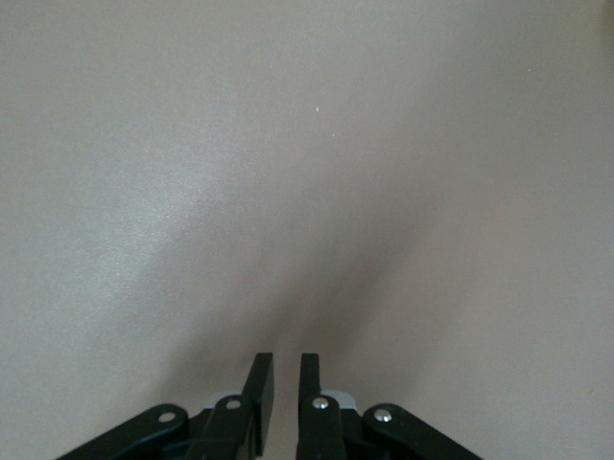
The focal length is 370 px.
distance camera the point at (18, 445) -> 5 inches
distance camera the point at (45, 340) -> 5 inches
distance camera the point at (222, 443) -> 4 inches
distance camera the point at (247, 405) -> 5 inches
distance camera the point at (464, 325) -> 6 inches
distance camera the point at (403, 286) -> 6 inches
